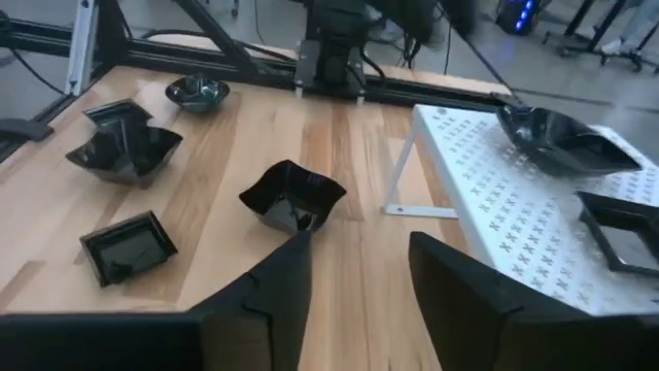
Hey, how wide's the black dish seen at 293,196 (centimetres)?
8.4 centimetres.
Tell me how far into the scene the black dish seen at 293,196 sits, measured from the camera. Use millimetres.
370 millimetres.
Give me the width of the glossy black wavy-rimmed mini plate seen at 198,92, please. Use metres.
0.080 metres.
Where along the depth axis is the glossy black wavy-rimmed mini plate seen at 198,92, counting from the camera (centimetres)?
49.4 centimetres.
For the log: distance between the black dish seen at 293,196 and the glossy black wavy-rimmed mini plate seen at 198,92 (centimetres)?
24.9 centimetres.
